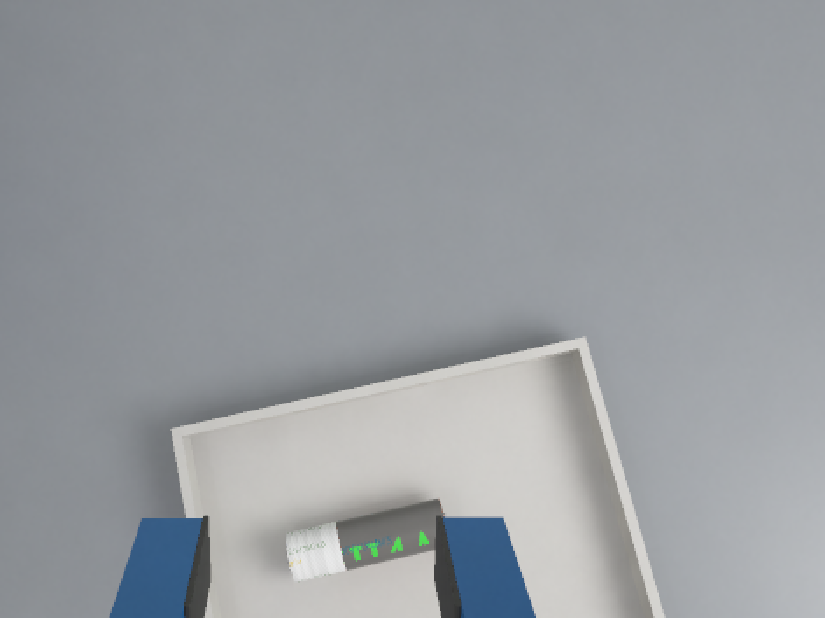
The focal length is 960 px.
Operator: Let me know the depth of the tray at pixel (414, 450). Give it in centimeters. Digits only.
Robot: 44.2
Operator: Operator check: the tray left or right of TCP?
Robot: right
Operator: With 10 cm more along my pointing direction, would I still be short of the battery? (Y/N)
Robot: Y
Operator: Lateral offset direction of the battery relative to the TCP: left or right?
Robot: right
